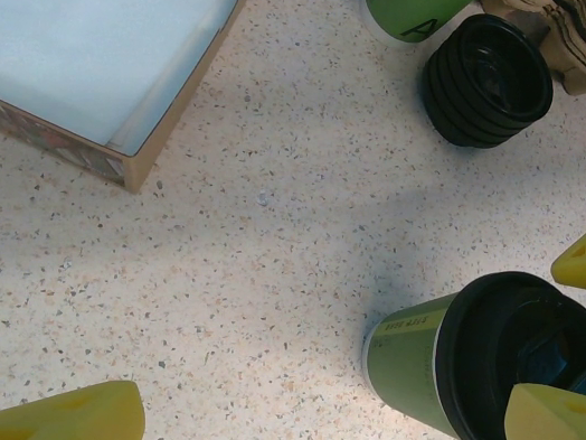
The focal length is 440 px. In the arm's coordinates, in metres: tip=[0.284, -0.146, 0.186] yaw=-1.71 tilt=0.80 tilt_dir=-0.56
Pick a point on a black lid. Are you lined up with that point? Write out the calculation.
Black lid: at (510, 331)
Where the gripper would land if it went straight down: (206, 370)
Offset right in the picture: about 0.109 m
Offset up in the picture: about 0.020 m
Picture right, in the arm's axes = (cos(yaw), sin(yaw)) = (cos(-1.71), sin(-1.71)) = (-0.139, -0.990)
Picture up, in the arm's axes = (-sin(yaw), cos(yaw)) = (0.990, -0.139)
Move = offset right * picture right + offset up * picture up = 0.109 * (-0.139, -0.990) + 0.020 * (0.990, -0.139) = (0.005, -0.111) m
Goal = tip + move = (0.284, -0.146) + (0.005, -0.111) = (0.289, -0.257) m
Length of the move = sqrt(0.005^2 + (-0.111)^2) = 0.111 m
Lined up (within 0.02 m)? 0.111 >= 0.02, so no
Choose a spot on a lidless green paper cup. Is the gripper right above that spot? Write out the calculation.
Lidless green paper cup: at (405, 9)
Where the gripper would land if it went straight down: (206, 370)
Offset right in the picture: about 0.115 m
Offset up in the picture: about 0.247 m
Picture right, in the arm's axes = (cos(yaw), sin(yaw)) = (cos(-1.71), sin(-1.71)) = (-0.139, -0.990)
Picture up, in the arm's axes = (-sin(yaw), cos(yaw)) = (0.990, -0.139)
Move = offset right * picture right + offset up * picture up = 0.115 * (-0.139, -0.990) + 0.247 * (0.990, -0.139) = (0.229, -0.148) m
Goal = tip + move = (0.284, -0.146) + (0.229, -0.148) = (0.513, -0.294) m
Length of the move = sqrt(0.229^2 + (-0.148)^2) = 0.273 m
Lined up (within 0.02 m)? 0.273 >= 0.02, so no
